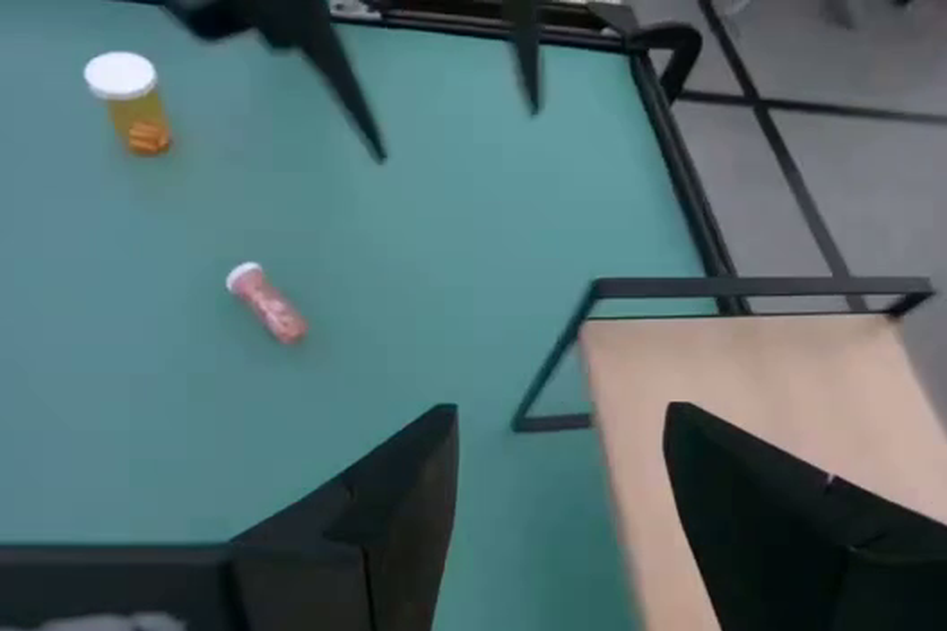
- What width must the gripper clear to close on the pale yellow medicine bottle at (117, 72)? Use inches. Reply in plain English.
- Probably around 1.6 inches.
